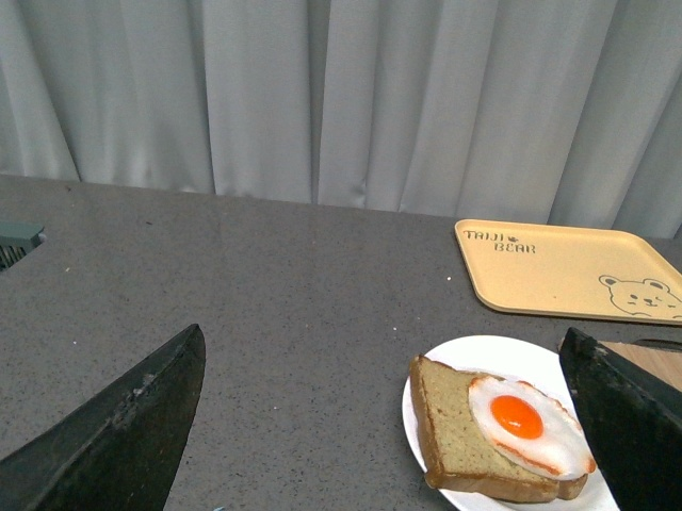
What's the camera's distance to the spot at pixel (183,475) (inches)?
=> 13.0 in.
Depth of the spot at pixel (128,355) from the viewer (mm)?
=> 433 mm.
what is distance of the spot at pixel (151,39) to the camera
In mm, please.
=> 622 mm.
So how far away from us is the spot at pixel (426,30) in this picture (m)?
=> 0.584 m.
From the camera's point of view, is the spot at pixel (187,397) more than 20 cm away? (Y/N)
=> N.
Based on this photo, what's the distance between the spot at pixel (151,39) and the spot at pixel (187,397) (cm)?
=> 68.8 cm.
